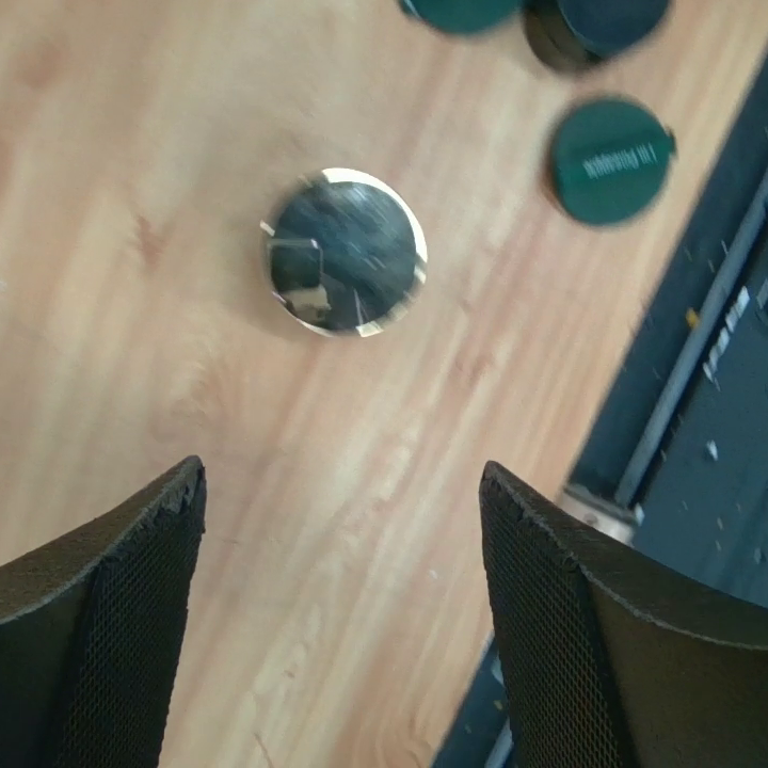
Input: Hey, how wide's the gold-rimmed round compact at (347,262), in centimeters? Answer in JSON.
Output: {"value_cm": 5.5}
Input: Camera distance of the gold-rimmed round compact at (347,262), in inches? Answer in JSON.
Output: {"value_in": 9.3}
